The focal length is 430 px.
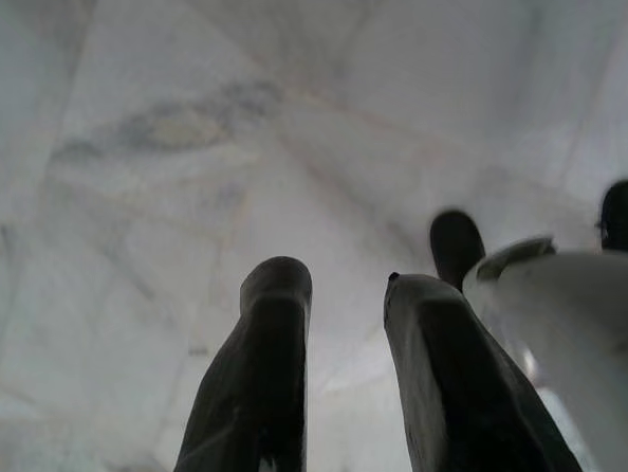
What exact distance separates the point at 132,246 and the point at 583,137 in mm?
693

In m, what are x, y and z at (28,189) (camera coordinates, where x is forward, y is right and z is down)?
(0.699, -0.469, -0.075)

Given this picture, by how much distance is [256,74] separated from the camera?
638 millimetres

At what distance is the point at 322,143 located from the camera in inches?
25.17

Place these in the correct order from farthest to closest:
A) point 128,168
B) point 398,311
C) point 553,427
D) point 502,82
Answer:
point 128,168
point 502,82
point 398,311
point 553,427

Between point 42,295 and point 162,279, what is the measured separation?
21.4 centimetres

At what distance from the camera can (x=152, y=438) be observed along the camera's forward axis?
723 mm

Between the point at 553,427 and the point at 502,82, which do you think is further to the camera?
the point at 502,82

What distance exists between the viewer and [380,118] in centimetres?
62.8

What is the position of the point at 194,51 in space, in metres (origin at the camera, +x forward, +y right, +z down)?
(0.642, -0.180, -0.276)

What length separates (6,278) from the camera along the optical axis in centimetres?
71.8

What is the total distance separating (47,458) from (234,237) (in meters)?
0.53

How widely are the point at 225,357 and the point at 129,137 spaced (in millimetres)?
681

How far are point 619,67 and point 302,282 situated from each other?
0.69 meters

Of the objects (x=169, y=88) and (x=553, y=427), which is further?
(x=169, y=88)

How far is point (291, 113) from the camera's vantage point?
63.9 cm

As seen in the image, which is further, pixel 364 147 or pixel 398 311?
pixel 364 147

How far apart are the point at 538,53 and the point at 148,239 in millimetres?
637

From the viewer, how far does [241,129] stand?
0.65m

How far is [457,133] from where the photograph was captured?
621 mm

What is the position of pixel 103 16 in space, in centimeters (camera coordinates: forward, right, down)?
(65.6, -32.4, -33.7)

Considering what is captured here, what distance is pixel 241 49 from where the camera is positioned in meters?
0.64

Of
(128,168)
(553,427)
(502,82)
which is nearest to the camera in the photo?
(553,427)
